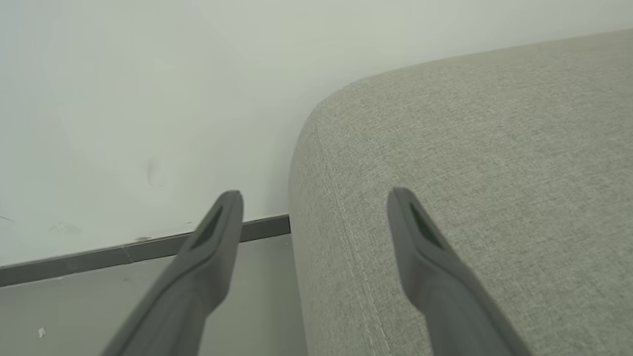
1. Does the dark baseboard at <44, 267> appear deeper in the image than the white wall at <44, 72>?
yes
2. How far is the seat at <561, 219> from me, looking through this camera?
about 0.175 m
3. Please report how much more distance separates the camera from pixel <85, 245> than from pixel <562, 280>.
about 0.431 m
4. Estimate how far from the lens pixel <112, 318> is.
about 0.544 m
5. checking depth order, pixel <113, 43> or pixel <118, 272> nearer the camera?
pixel <113, 43>
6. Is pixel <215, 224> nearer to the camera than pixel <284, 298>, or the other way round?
pixel <215, 224>
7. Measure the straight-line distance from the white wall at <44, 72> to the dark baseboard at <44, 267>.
about 0.377 m
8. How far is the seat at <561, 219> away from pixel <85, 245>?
about 0.653 m
